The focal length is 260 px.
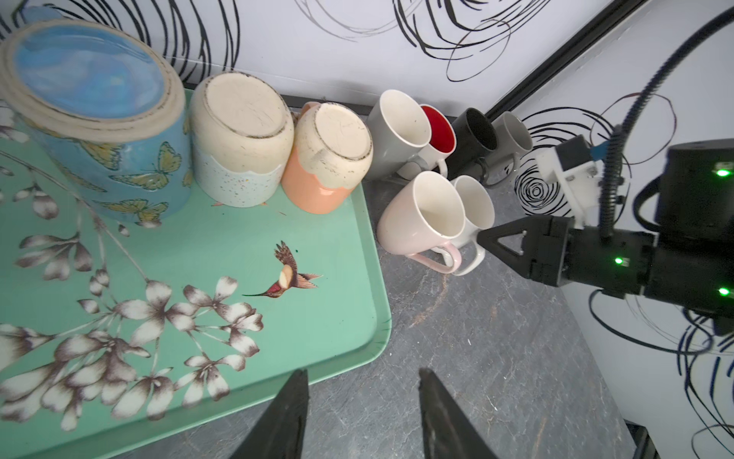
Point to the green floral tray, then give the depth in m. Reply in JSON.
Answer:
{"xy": [278, 238], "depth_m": 0.292}

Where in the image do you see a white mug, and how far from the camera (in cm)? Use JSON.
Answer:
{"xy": [472, 206], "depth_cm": 38.8}

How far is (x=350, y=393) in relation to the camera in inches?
10.93

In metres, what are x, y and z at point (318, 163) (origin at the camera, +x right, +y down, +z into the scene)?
(-0.045, -0.064, 0.253)

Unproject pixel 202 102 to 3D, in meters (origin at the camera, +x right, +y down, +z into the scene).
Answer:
(-0.128, -0.096, 0.202)

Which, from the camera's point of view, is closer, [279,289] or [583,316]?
[279,289]

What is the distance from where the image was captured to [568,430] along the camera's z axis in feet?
1.403

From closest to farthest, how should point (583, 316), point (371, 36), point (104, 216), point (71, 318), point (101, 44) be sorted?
point (101, 44) < point (71, 318) < point (104, 216) < point (371, 36) < point (583, 316)

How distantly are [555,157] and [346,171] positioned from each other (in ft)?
0.743

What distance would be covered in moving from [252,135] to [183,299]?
0.150 m

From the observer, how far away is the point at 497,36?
453 mm

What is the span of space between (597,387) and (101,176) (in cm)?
79.8

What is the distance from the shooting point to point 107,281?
0.686 feet

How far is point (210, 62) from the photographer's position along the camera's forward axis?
32.6 centimetres

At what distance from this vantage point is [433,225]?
0.342 metres

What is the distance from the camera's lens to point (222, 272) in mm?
253

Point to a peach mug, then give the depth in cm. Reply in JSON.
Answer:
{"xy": [330, 158], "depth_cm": 25.1}

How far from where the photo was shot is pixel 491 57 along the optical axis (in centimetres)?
49.7

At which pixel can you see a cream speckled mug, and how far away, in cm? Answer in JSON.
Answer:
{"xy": [238, 139], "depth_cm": 20.7}

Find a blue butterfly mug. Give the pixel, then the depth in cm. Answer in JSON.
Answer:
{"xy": [103, 119], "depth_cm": 14.6}

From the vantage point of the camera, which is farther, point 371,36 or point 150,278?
point 371,36

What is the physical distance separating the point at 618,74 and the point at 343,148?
601 millimetres
